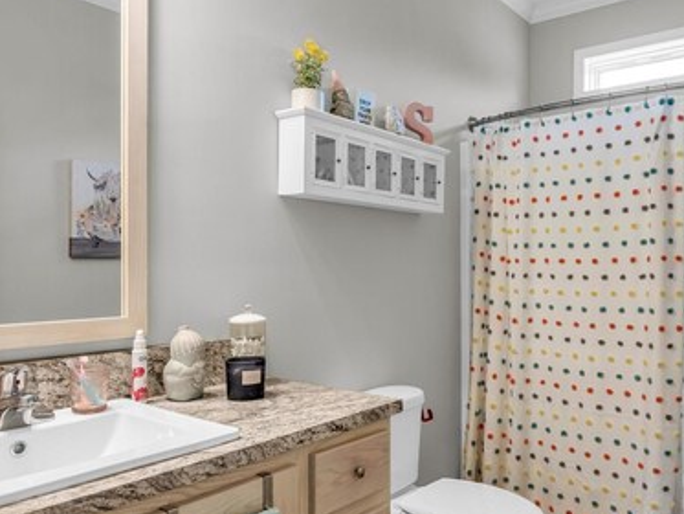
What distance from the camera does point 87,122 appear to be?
5.09 feet

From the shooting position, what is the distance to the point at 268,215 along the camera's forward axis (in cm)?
193

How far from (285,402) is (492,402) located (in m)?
1.34

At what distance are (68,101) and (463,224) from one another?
173 centimetres

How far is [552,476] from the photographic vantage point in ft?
7.80

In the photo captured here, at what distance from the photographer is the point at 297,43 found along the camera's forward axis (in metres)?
2.04

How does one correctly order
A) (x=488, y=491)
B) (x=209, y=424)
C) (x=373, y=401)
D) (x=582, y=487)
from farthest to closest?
(x=582, y=487)
(x=488, y=491)
(x=373, y=401)
(x=209, y=424)

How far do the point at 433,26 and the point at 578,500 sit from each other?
2.11m

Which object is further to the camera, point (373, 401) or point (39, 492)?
point (373, 401)

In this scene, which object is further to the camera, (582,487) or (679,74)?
(679,74)

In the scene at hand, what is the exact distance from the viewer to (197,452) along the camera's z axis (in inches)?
44.2

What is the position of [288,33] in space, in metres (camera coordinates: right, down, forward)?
(-0.16, -0.72, 2.01)

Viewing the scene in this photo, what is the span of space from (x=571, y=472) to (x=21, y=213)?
2.09 meters

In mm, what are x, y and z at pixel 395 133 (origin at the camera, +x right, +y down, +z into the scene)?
(206, -458, 2238)

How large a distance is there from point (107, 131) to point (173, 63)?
0.28 meters

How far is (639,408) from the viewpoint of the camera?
2111 mm

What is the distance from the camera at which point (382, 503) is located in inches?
57.6

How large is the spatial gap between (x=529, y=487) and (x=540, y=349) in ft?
1.98

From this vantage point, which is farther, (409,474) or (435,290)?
(435,290)

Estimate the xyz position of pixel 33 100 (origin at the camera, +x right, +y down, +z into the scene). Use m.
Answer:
(-0.67, -0.35, 1.48)

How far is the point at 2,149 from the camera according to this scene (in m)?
1.42

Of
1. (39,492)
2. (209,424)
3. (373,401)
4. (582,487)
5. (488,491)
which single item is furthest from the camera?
(582,487)

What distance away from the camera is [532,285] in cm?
245
